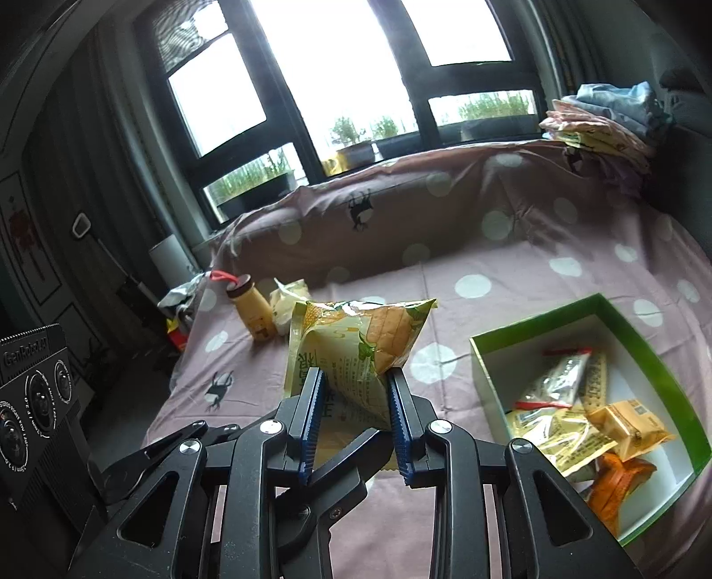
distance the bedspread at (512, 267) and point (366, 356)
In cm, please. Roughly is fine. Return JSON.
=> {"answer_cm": 47}
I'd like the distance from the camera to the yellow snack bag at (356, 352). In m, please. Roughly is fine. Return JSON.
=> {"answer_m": 0.11}
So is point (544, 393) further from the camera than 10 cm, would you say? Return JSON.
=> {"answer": true}
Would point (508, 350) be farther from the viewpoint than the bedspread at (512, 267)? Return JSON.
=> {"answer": false}
